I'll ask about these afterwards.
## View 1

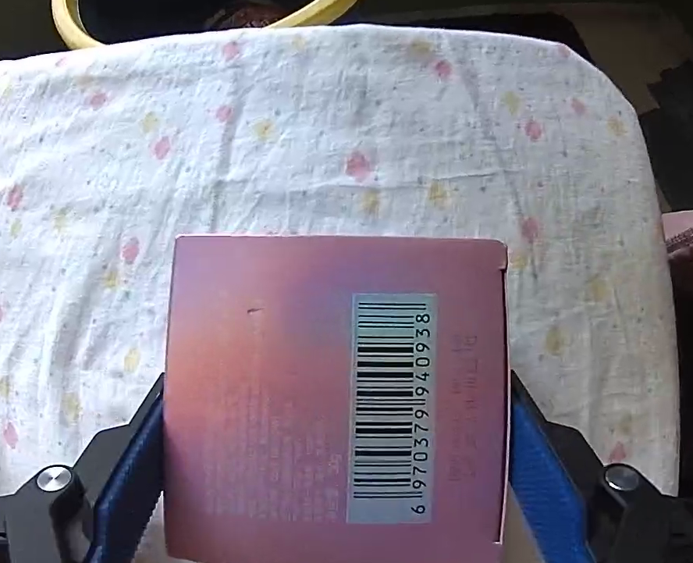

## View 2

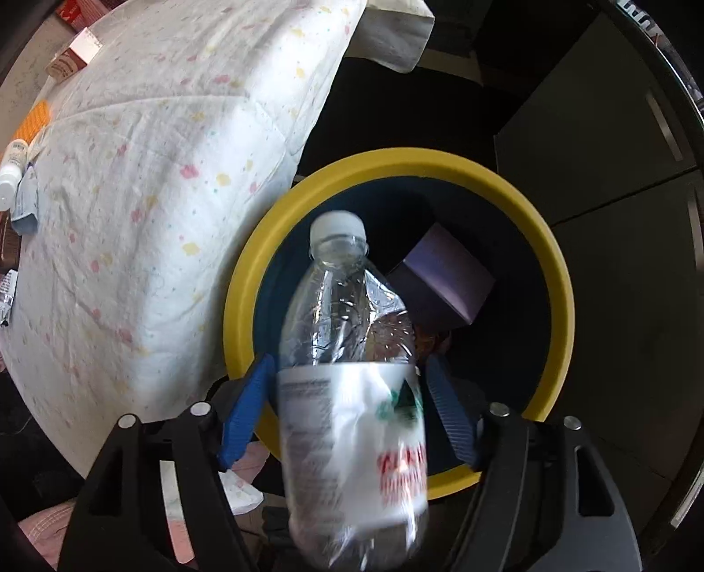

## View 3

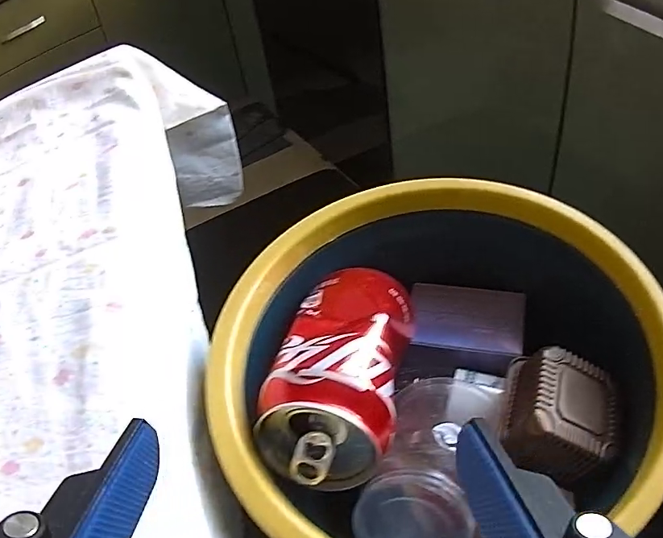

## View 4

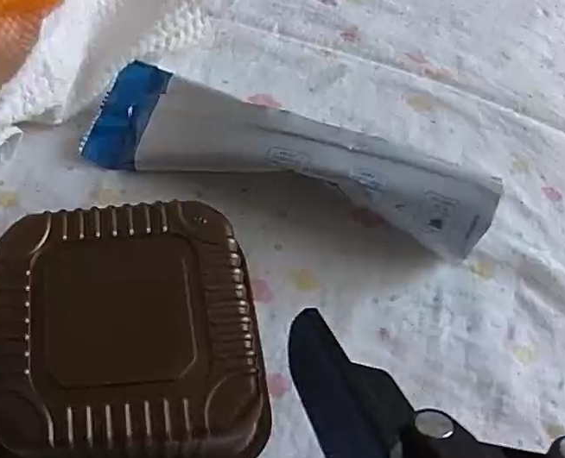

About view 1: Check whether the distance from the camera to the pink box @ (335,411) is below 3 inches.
no
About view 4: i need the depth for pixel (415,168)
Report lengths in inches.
5.4 inches
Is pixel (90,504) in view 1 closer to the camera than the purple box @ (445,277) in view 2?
yes
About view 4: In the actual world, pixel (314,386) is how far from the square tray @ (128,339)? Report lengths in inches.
1.6 inches
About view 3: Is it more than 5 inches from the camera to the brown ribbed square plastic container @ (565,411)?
yes
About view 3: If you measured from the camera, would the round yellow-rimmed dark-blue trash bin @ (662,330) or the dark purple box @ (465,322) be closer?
the round yellow-rimmed dark-blue trash bin
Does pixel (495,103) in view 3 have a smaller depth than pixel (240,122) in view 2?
no
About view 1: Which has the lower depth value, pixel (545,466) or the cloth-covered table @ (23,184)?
pixel (545,466)
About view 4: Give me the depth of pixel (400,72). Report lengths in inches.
8.1 inches
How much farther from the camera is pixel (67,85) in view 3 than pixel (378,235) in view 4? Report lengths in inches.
7.4 inches
